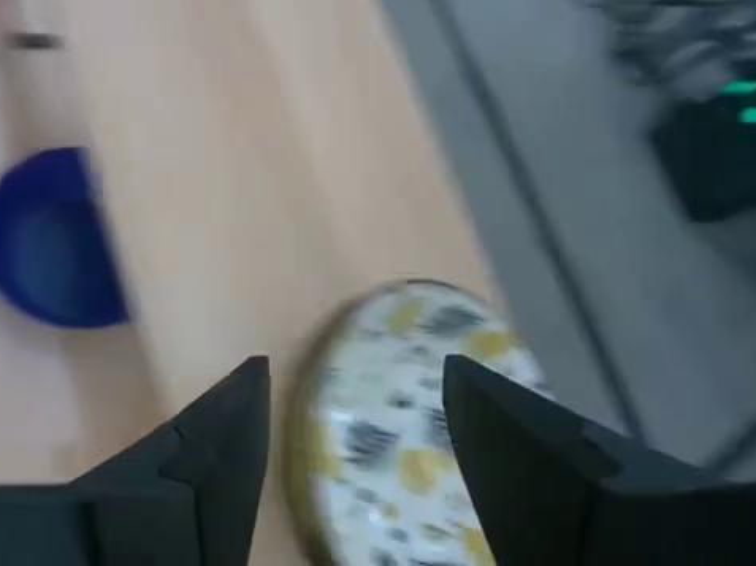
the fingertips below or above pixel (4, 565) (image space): Above
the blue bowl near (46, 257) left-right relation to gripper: Left
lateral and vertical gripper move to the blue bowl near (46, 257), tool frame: 7 inches to the left, then 2 inches down
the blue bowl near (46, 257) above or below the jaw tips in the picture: Above
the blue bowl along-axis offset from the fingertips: 9 inches
